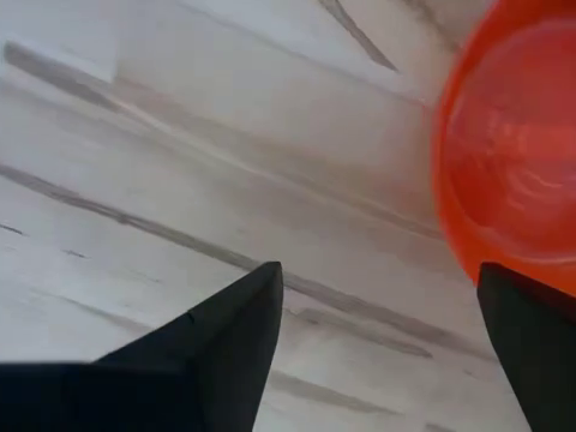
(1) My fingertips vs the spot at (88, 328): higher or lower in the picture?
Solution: higher
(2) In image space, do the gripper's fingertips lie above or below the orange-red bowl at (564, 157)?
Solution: below
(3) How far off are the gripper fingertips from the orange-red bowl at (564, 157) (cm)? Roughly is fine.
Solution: 9
